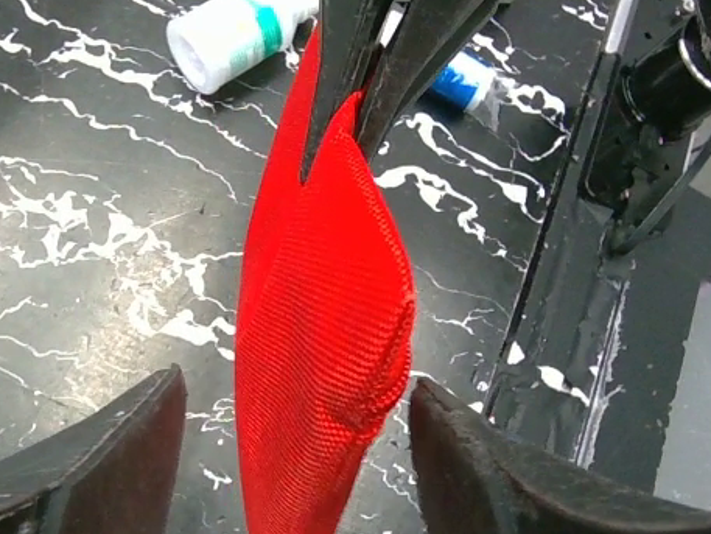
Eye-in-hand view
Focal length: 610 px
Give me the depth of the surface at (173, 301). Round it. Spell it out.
thirty-four centimetres
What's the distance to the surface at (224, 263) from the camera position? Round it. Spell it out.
thirty-five centimetres
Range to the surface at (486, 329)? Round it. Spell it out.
thirty-nine centimetres
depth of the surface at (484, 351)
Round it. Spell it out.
thirty-nine centimetres
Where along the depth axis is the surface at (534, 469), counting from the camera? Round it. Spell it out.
nine centimetres
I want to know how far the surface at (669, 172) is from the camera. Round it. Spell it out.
forty-six centimetres
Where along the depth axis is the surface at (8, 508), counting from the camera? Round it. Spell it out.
six centimetres
